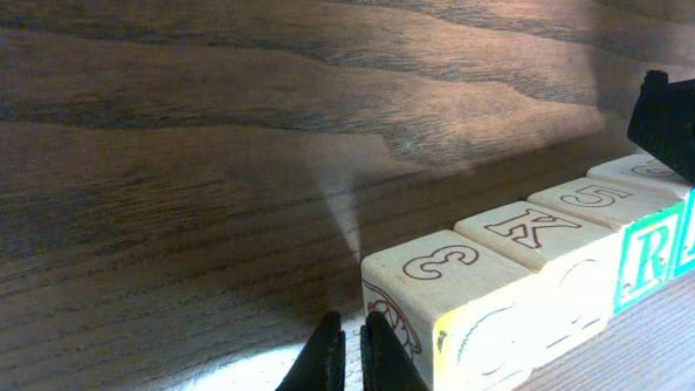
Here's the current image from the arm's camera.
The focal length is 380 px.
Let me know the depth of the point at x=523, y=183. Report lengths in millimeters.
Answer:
119 millimeters
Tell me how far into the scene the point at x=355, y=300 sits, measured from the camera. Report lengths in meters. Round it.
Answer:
0.10 meters
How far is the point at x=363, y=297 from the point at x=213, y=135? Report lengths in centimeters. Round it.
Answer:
6 centimeters
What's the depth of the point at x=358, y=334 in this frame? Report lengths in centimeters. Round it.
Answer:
10 centimeters
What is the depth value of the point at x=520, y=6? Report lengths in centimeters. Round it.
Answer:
10 centimeters
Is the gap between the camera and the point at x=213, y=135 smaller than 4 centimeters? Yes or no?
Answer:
no
